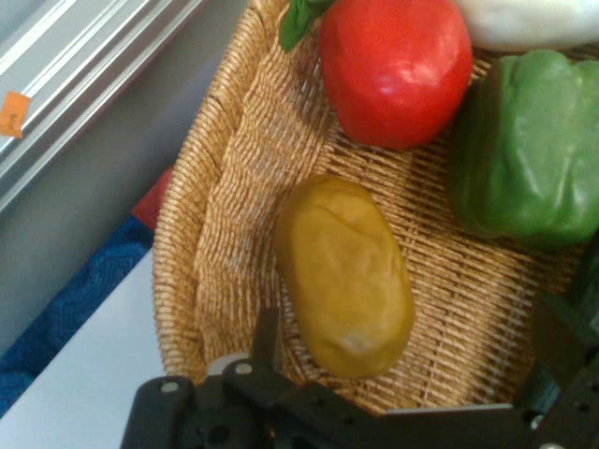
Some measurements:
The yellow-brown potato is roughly 0.050 m across.
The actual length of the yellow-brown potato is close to 0.090 m.
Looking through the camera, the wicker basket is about 0.263 m away.
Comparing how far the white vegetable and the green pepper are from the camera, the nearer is the green pepper.
